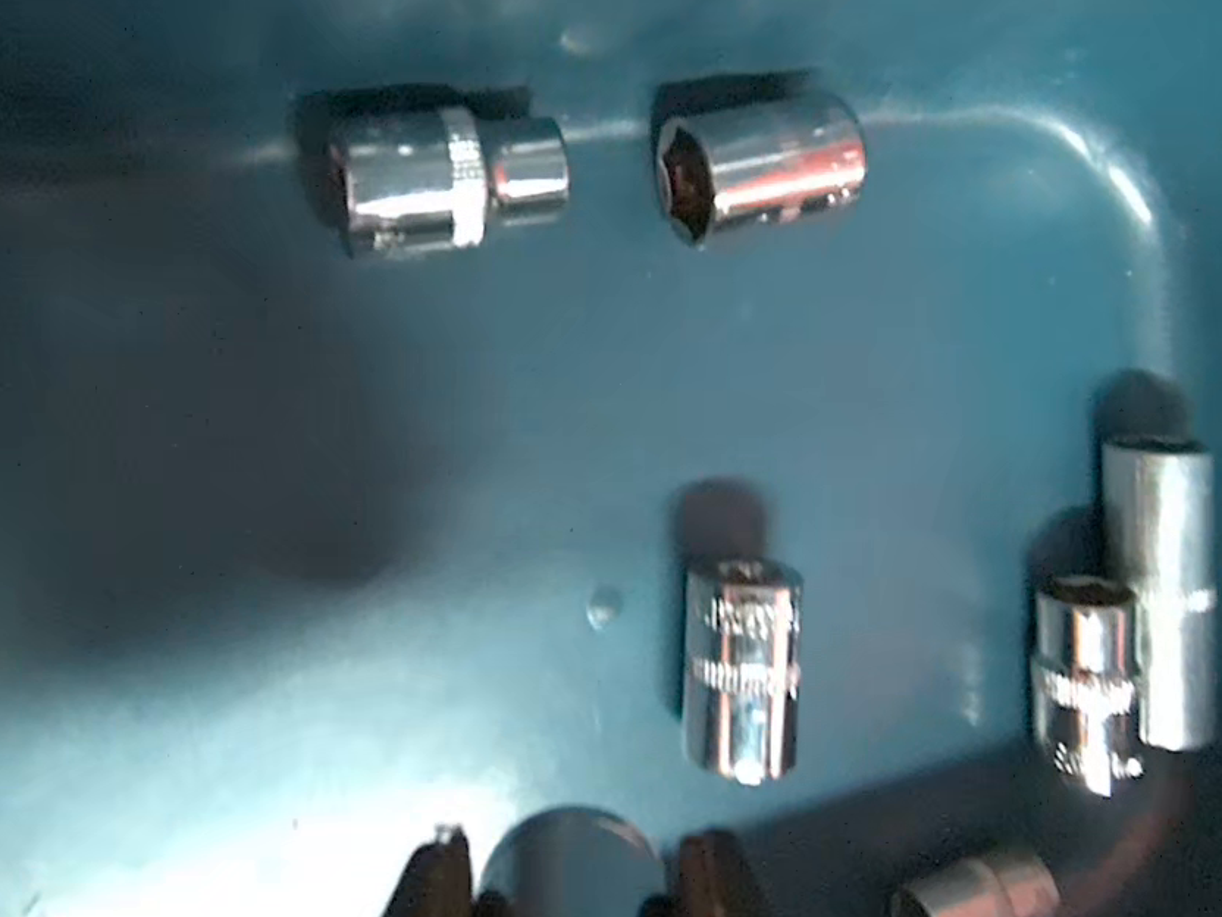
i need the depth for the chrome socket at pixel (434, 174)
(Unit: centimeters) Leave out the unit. 12.2
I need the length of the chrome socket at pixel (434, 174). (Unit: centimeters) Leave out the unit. 3.0
